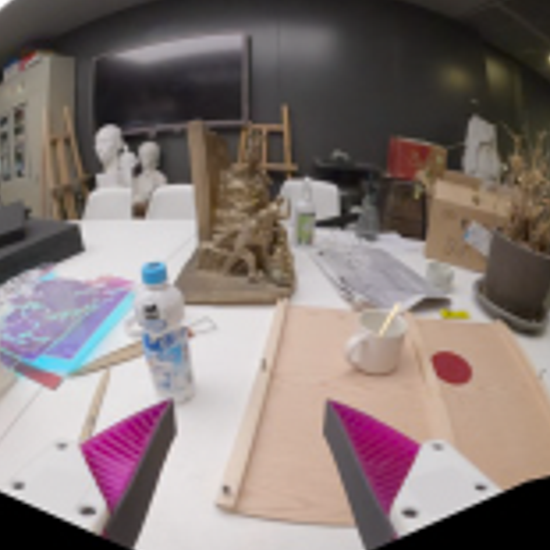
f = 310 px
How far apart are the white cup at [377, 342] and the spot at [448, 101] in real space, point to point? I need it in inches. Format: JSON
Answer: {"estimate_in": 104.4}
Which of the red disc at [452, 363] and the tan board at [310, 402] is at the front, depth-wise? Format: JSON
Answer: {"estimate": "tan board"}
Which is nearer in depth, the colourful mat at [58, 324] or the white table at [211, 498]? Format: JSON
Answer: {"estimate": "white table"}
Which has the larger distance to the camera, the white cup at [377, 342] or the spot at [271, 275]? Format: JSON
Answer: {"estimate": "spot at [271, 275]"}
